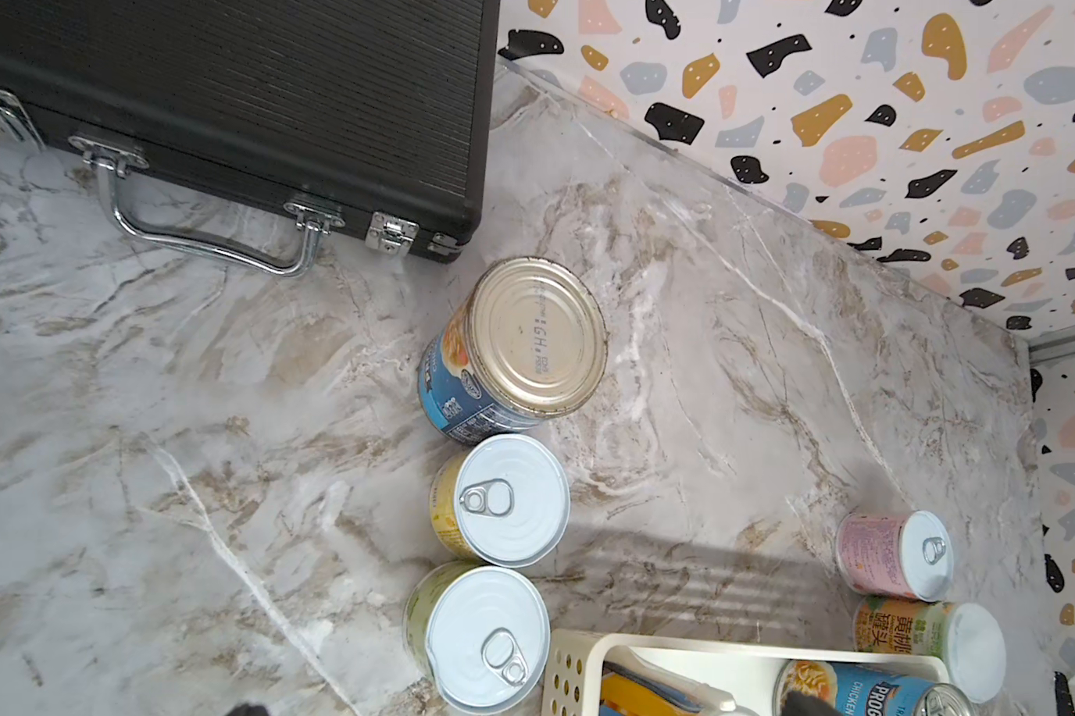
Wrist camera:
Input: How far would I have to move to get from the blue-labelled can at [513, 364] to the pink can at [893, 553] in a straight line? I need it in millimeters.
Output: 398 millimeters or so.
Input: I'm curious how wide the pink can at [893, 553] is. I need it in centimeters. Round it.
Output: It's about 7 centimeters across.
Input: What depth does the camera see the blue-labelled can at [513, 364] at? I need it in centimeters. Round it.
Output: The camera is 27 centimeters from the blue-labelled can at [513, 364].
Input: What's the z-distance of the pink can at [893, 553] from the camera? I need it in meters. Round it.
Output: The pink can at [893, 553] sits about 0.46 meters away.
